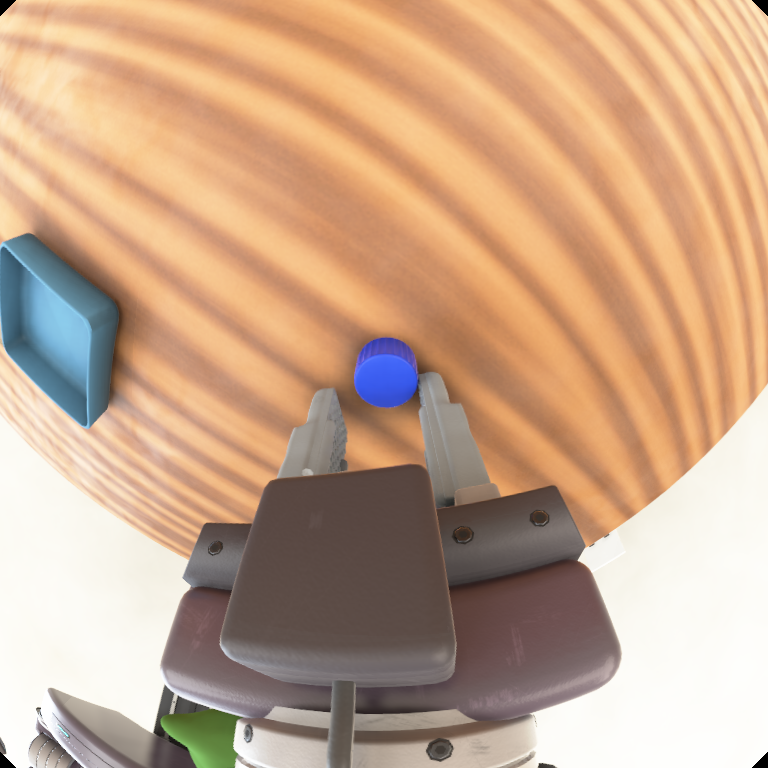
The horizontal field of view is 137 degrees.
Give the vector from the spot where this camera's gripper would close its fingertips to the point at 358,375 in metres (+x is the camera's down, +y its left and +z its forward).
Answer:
(-0.014, 0.010, -0.019)

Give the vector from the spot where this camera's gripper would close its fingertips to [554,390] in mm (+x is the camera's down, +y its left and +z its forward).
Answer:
(-7, -96, 3)

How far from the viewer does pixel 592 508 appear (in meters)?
0.226

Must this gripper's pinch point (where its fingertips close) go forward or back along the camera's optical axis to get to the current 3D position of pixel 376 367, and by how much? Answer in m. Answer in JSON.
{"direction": "back", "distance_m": 0.022}

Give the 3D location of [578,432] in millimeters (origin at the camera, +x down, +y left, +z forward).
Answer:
(31, -124, 178)

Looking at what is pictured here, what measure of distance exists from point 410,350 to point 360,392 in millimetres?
30

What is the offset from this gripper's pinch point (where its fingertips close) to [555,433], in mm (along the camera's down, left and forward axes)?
(21, -108, 20)

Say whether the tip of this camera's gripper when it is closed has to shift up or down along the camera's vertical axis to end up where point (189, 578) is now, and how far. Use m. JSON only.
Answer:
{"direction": "down", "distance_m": 0.037}

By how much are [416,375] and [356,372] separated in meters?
0.026

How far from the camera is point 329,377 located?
161 mm

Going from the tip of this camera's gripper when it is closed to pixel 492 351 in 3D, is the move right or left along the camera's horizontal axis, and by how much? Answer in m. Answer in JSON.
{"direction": "right", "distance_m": 0.055}

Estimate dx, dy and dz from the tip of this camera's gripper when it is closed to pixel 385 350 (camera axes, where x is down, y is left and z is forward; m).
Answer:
(-0.024, -0.002, -0.022)

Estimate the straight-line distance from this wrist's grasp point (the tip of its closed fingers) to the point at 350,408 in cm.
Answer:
2.1

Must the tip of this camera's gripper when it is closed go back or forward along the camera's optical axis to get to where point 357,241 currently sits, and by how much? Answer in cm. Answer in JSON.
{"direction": "back", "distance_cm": 3.4}

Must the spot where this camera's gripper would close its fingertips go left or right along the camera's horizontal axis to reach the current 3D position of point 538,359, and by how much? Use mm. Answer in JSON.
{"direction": "right", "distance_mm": 81}

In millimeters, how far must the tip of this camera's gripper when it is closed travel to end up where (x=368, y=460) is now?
51

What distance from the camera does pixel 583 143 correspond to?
0.303ft

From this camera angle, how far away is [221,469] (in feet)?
0.672

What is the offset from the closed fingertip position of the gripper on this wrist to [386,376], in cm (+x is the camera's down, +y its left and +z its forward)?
(-1.3, -0.3, -2.0)

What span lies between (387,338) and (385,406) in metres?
0.031
